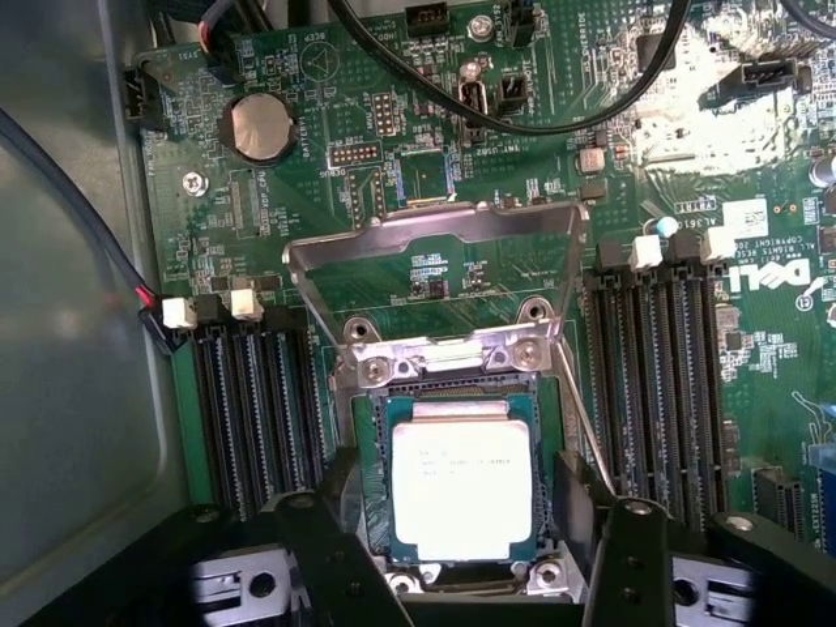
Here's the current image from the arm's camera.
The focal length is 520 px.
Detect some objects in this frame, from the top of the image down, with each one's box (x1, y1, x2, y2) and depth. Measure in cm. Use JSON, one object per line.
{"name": "green motherboard", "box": [136, 0, 836, 550], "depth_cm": 15.4}
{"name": "metal screw", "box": [468, 14, 495, 43], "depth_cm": 15.5}
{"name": "metal screw", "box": [460, 61, 482, 82], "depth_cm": 14.5}
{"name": "black cable", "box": [0, 108, 158, 304], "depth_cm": 11.6}
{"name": "metal screw", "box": [183, 171, 209, 197], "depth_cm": 16.3}
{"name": "black memory slot", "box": [667, 269, 705, 529], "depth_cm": 15.5}
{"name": "black memory slot", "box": [645, 283, 686, 520], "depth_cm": 15.6}
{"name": "black memory slot", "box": [615, 289, 652, 499], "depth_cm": 15.9}
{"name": "black memory slot", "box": [585, 289, 618, 470], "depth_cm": 15.9}
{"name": "black memory slot", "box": [264, 332, 306, 491], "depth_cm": 16.5}
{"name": "metal screw", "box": [513, 340, 542, 370], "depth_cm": 15.5}
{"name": "black memory slot", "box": [192, 340, 236, 507], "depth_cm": 16.7}
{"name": "metal screw", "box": [363, 358, 389, 384], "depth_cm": 15.8}
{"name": "metal screw", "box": [726, 516, 755, 532], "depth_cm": 9.1}

